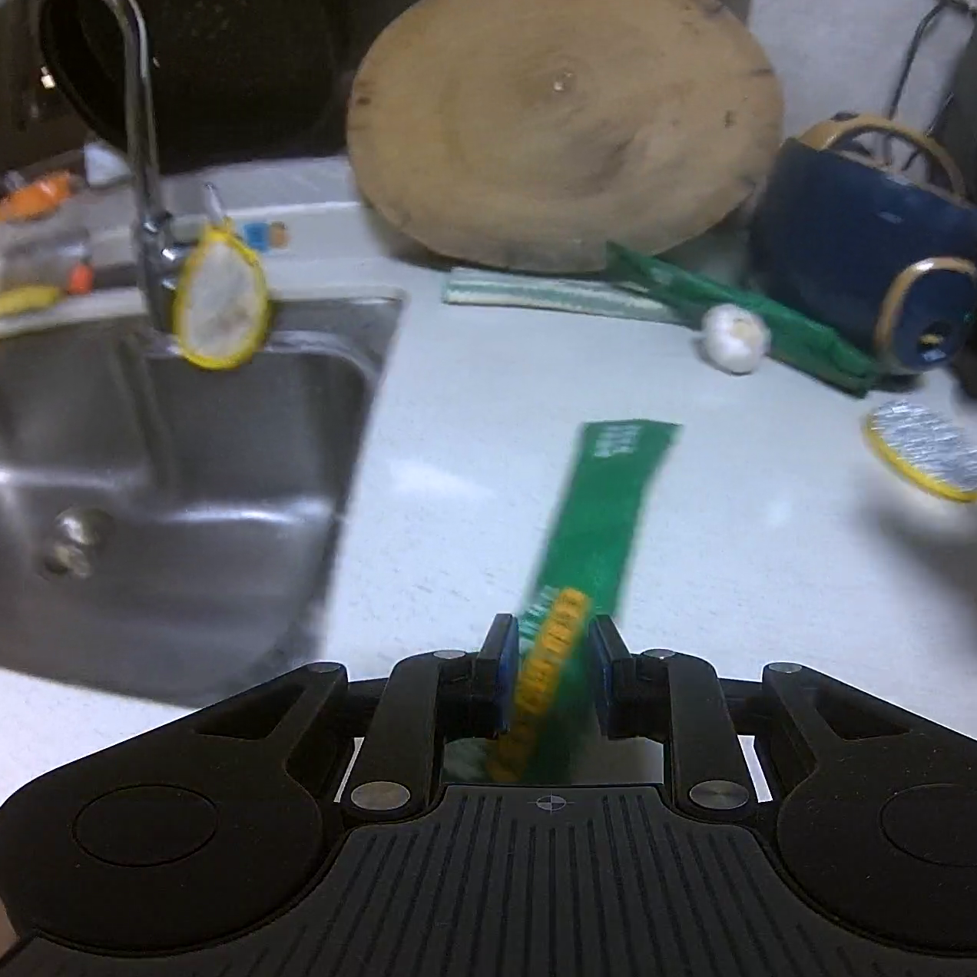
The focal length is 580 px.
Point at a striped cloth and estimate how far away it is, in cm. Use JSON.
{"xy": [547, 290], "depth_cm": 46.5}
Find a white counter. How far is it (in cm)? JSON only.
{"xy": [432, 459], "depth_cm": 31.1}
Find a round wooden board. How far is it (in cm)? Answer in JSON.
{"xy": [562, 121], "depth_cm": 43.3}
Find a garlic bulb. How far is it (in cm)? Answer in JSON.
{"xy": [735, 336], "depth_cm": 40.0}
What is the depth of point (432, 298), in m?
0.472
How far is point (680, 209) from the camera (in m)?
0.465
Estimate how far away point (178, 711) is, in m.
0.182
